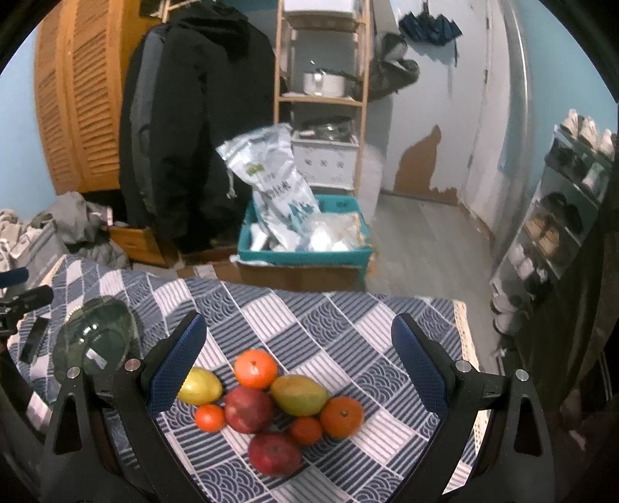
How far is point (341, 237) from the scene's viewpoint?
2.091ft

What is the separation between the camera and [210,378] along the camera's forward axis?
0.956 feet

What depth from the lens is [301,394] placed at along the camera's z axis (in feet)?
0.91

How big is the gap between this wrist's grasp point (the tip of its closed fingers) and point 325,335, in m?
0.31

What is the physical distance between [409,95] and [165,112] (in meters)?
1.40

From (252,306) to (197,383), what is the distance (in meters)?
0.18

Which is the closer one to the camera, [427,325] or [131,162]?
[427,325]

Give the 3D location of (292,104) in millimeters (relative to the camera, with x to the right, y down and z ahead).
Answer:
(-29, -608, 861)

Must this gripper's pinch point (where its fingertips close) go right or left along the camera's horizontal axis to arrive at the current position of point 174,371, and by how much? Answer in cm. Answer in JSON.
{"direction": "left", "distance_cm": 5.0}

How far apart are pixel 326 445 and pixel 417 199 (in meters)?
1.74

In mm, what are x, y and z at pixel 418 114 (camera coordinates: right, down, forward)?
(781, -889, 1240)

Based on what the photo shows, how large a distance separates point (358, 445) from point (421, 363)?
1.003 ft

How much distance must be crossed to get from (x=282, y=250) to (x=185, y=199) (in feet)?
1.12

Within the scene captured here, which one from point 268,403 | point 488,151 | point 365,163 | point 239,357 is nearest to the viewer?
point 268,403

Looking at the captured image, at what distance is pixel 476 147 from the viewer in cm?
125.9

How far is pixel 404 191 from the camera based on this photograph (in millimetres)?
1624

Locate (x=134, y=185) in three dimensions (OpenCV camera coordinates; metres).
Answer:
(-0.550, -0.215, 0.635)

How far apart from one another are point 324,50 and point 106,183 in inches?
42.19

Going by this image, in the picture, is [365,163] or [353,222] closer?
[353,222]

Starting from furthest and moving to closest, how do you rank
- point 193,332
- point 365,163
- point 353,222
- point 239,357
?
1. point 365,163
2. point 353,222
3. point 239,357
4. point 193,332

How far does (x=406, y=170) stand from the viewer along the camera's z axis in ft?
4.97

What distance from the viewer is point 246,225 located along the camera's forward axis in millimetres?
678

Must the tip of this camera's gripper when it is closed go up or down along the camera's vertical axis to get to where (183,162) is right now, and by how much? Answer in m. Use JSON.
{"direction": "up", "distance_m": 0.280}

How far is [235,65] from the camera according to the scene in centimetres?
56.8

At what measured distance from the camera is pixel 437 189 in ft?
5.13

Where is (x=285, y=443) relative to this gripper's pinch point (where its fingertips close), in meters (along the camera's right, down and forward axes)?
(-0.018, 0.204, 0.096)

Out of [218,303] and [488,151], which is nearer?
[218,303]
